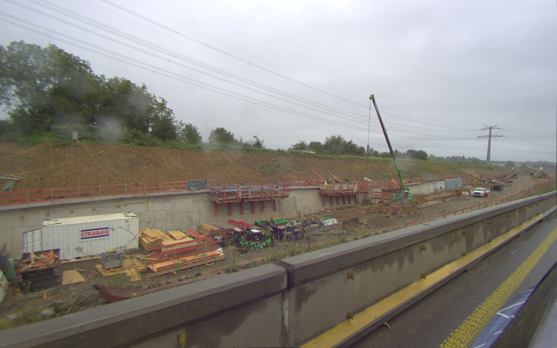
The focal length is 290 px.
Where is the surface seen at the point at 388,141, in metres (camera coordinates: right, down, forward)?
(17.98, -4.45, 45.44)

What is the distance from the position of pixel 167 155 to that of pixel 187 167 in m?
3.55

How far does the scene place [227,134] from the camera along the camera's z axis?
76.1m

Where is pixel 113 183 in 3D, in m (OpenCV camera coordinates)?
(-18.07, 1.39, 32.22)

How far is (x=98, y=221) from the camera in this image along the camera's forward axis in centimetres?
2153

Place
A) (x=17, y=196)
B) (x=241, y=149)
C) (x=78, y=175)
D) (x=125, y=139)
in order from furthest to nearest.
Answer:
(x=241, y=149) > (x=125, y=139) > (x=78, y=175) > (x=17, y=196)

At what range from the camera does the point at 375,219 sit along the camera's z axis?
109ft

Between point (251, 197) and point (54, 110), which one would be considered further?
point (54, 110)

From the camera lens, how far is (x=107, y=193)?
2827 cm

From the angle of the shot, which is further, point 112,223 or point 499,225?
point 112,223

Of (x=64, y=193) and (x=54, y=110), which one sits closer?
(x=64, y=193)

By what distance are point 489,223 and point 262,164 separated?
148 ft

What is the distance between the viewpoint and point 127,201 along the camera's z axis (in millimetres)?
29780

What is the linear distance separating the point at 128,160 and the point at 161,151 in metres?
5.15

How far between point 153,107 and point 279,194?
3427 centimetres

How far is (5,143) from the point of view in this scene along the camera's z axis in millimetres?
38585

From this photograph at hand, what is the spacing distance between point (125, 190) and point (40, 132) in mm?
21213

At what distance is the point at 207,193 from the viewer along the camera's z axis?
35.3 m

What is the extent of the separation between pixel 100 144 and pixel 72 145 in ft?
9.87

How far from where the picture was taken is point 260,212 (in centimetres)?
3970

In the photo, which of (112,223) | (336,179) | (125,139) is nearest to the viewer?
(112,223)

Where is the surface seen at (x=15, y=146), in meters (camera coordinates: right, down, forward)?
(-34.18, -3.10, 38.00)

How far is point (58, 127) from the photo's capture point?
125 feet
